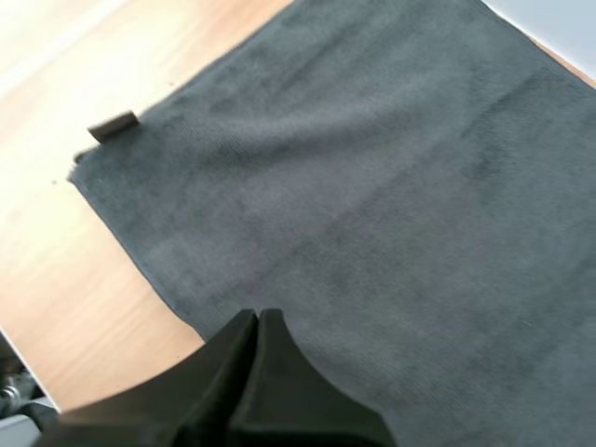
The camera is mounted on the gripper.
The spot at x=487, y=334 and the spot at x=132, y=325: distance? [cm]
approximately 24.1 cm
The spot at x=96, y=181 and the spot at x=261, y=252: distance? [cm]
approximately 14.2 cm
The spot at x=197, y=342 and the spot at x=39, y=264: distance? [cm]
approximately 13.5 cm
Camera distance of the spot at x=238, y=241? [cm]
approximately 26.0 cm
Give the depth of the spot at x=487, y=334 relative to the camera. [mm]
approximately 236 mm
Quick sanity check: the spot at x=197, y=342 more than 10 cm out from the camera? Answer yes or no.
yes
